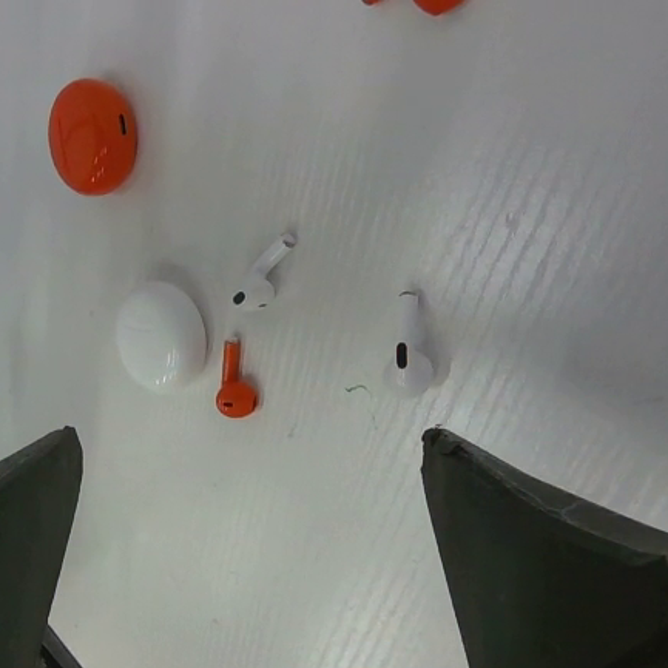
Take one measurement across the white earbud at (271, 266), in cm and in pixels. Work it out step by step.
Actual size ≈ 3.1 cm
Edges: (244, 311), (291, 236)
Size in pixels = √((291 - 244)² + (311 - 236)²) = 89 px
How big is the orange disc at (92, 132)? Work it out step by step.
Actual size ≈ 4.8 cm
Edges: (92, 79), (92, 195)
Size in pixels = 195 - 79 = 116 px
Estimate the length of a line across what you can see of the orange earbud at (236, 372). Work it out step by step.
Actual size ≈ 3.2 cm
Edges: (236, 338), (236, 417)
Size in pixels = 417 - 338 = 79 px
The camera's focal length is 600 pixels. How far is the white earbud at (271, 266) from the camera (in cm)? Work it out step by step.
Depth = focal length × actual size / size in pixels = 600 × 3.1 / 89 = 20.9 cm
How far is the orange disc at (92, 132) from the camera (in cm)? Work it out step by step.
Depth = focal length × actual size / size in pixels = 600 × 4.8 / 116 = 24.8 cm
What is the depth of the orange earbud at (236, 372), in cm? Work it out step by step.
Depth = focal length × actual size / size in pixels = 600 × 3.2 / 79 = 24.3 cm
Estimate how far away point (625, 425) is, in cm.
15.5
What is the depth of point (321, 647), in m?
0.252
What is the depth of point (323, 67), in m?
0.192
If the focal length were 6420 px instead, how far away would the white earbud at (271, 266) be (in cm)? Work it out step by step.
Depth = focal length × actual size / size in pixels = 6420 × 3.1 / 89 = 223.6 cm
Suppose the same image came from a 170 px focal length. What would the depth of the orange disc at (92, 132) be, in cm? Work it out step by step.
Depth = focal length × actual size / size in pixels = 170 × 4.8 / 116 = 7.0 cm
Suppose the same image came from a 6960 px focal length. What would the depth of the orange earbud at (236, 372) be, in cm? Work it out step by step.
Depth = focal length × actual size / size in pixels = 6960 × 3.2 / 79 = 281.9 cm
